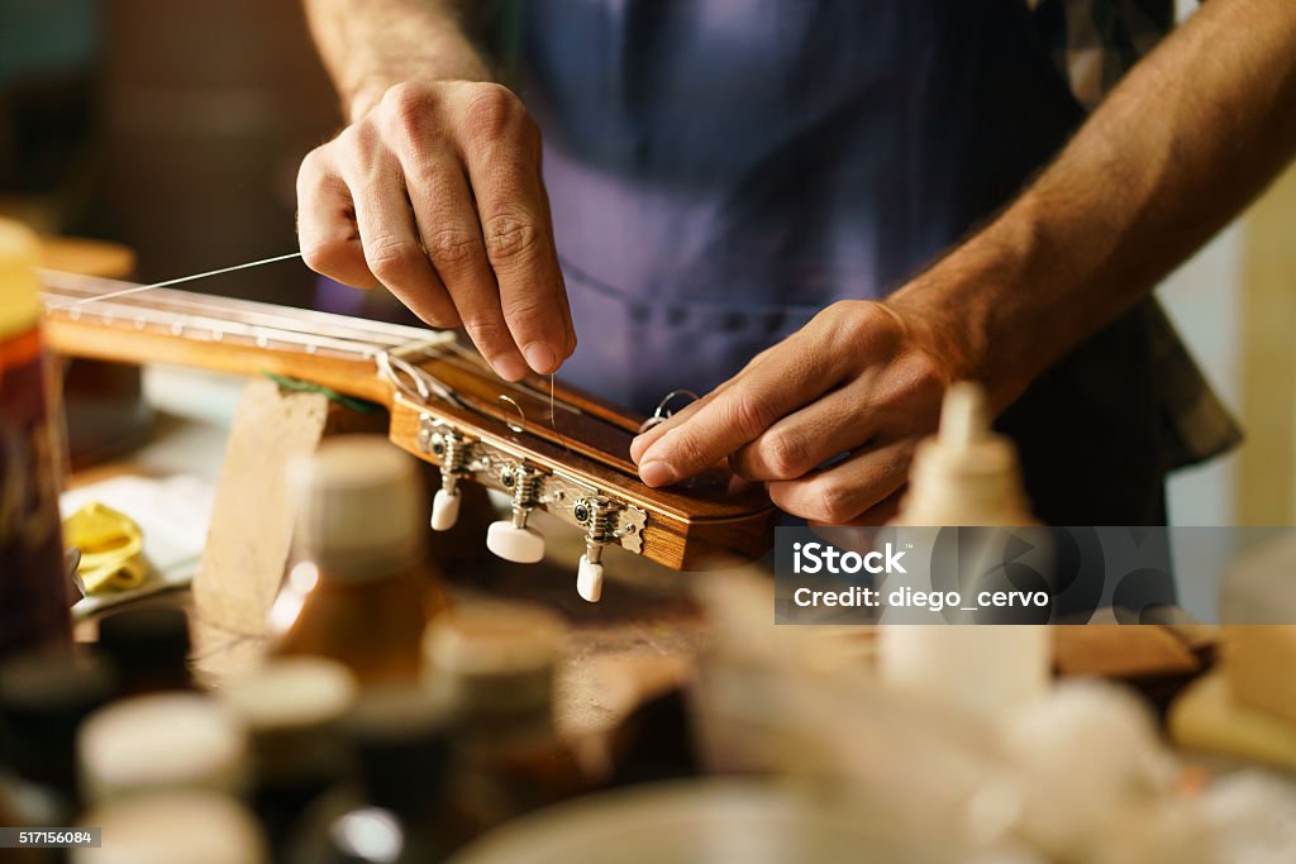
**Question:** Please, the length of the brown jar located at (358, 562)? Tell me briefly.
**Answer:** 88 mm.

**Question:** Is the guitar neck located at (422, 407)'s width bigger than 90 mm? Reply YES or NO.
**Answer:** NO.

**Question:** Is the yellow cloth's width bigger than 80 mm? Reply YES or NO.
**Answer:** NO.

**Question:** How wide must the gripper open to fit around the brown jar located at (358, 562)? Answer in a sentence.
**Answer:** It's about 48 mm across.

